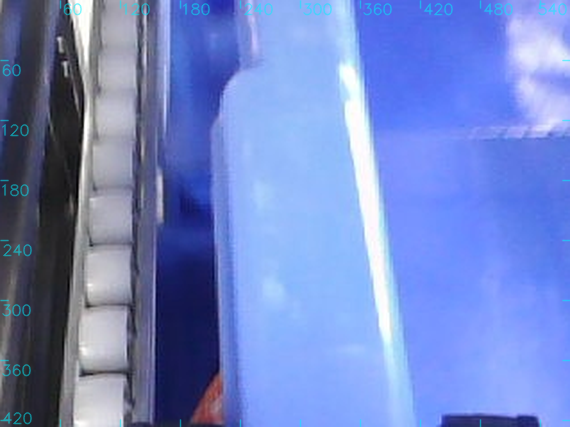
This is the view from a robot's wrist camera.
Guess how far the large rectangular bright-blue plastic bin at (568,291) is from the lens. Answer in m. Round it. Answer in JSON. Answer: {"answer_m": 0.30}
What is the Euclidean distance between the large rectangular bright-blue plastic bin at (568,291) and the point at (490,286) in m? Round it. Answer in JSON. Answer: {"answer_m": 0.03}
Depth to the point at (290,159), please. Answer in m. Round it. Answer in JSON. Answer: {"answer_m": 0.12}
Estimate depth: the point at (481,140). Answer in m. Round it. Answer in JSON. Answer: {"answer_m": 0.33}
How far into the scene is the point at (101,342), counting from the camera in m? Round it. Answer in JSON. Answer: {"answer_m": 0.43}
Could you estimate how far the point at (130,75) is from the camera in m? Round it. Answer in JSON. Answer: {"answer_m": 0.53}
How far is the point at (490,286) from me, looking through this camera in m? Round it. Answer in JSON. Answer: {"answer_m": 0.31}
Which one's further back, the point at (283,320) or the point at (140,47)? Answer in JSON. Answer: {"answer": "point at (140,47)"}
